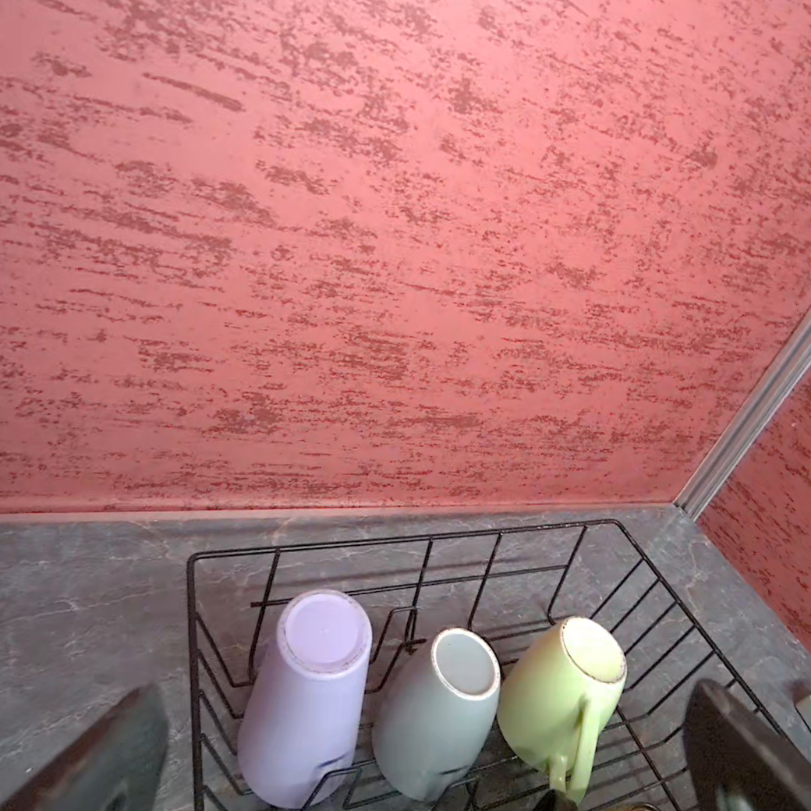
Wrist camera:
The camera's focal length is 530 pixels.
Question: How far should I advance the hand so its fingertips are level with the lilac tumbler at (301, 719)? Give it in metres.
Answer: 0.143 m

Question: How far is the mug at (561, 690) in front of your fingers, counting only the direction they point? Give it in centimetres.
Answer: 20.9 cm

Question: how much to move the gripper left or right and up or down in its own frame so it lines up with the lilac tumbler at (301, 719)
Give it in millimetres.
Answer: 74 mm to the left, 211 mm down

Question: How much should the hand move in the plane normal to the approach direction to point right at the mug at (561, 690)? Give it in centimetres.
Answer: 10.7 cm to the right, 27.5 cm down

